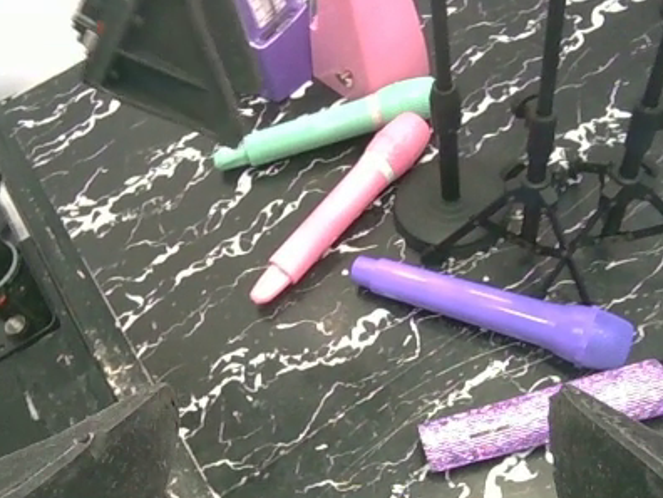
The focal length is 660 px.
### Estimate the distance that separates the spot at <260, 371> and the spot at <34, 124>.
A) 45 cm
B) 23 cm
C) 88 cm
A) 45 cm

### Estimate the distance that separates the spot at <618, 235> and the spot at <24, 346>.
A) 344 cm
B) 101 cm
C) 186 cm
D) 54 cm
D) 54 cm

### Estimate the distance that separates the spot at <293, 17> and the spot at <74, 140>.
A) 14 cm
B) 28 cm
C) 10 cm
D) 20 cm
B) 28 cm

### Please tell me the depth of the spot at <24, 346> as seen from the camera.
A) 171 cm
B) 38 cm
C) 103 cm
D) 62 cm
D) 62 cm

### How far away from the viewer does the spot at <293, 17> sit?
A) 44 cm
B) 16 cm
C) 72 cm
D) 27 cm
C) 72 cm

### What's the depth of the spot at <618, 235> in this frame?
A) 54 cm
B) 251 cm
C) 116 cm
A) 54 cm

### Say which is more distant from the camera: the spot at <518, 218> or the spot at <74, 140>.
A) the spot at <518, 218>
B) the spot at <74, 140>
B) the spot at <74, 140>

